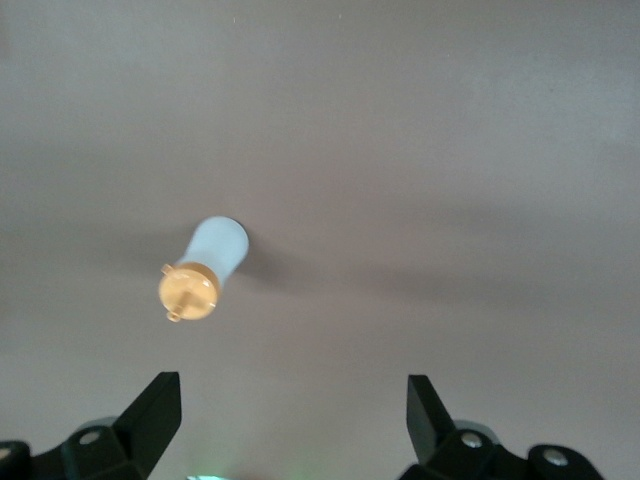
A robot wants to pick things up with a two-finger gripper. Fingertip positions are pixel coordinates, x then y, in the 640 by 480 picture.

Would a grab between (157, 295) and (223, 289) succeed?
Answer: Yes

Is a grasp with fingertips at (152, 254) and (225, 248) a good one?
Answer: No

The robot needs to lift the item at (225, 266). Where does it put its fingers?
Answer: [[176, 254], [208, 326]]

